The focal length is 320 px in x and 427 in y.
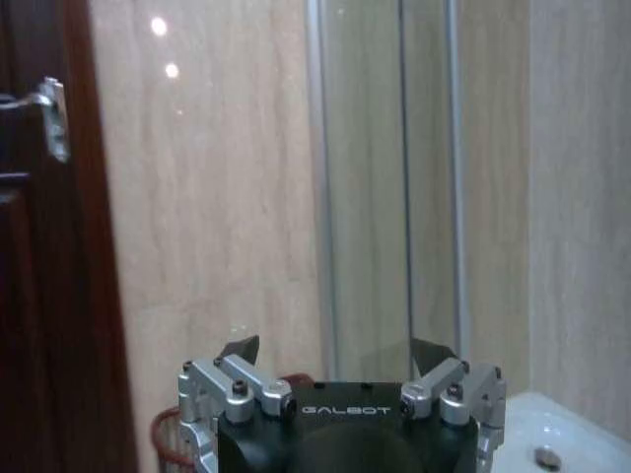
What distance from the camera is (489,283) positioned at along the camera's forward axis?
3.801 feet

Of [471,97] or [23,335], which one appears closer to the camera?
[23,335]

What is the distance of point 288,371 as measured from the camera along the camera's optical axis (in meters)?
0.90

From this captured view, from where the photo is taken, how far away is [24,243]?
768 mm

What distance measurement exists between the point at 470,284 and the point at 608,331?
40.8 centimetres

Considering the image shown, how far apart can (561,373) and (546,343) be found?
8.6cm

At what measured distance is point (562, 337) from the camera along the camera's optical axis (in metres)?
1.11

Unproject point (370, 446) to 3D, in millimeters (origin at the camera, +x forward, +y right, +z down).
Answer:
(108, 18, 53)

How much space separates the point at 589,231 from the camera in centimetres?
102.3

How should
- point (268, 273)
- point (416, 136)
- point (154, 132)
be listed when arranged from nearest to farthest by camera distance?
point (154, 132)
point (268, 273)
point (416, 136)

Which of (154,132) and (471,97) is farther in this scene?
(471,97)

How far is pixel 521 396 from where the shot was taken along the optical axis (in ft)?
4.06

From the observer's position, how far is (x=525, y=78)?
1173 mm

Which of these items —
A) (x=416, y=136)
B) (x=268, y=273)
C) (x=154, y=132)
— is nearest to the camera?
(x=154, y=132)

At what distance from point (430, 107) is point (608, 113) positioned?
1.720 ft

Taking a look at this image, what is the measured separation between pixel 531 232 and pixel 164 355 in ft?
4.17

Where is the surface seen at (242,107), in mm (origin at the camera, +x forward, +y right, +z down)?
(828, -197, -255)

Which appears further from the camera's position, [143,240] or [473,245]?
[473,245]

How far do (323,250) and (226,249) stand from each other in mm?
261

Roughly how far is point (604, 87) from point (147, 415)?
4.852 feet

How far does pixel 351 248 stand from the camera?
0.93 m

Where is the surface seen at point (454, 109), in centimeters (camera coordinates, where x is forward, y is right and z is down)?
(52.0, 22.1, -15.9)

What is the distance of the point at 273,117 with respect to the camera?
0.86 meters
